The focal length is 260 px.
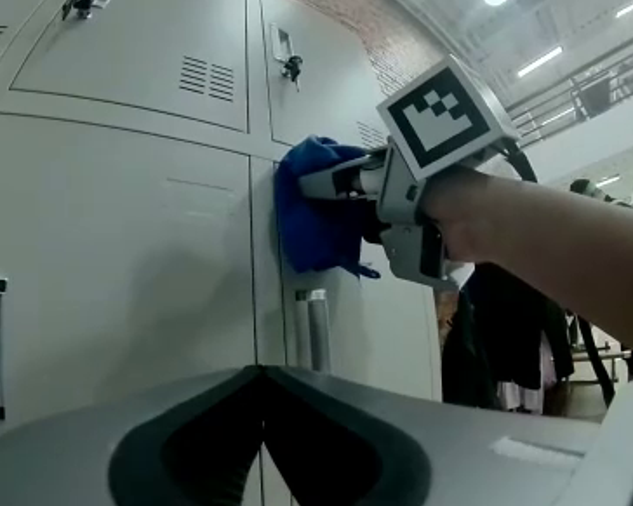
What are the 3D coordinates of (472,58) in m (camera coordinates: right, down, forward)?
(2.813, -3.246, 3.674)

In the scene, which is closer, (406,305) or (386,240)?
(386,240)

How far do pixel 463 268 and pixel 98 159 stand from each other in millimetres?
332

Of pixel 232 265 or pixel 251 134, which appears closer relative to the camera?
pixel 232 265

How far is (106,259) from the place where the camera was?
0.162 m

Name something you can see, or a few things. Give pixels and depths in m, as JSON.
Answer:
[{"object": "blue cloth", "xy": [317, 209], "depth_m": 0.264}]

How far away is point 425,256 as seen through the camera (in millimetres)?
208

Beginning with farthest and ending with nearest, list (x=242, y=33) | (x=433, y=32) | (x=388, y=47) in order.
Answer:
(x=433, y=32), (x=388, y=47), (x=242, y=33)

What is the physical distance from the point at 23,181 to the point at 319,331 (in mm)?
309

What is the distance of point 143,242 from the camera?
0.183m

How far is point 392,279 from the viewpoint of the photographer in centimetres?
37.0

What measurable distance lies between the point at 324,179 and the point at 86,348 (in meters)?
0.242

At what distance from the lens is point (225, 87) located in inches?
10.67

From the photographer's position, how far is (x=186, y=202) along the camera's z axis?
0.214 meters

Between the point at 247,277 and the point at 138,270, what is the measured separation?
97mm

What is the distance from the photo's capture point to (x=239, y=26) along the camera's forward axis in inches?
12.42

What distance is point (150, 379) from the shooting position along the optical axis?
0.165 meters

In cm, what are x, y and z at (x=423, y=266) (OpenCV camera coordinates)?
(8.6, 1.1, 21.1)
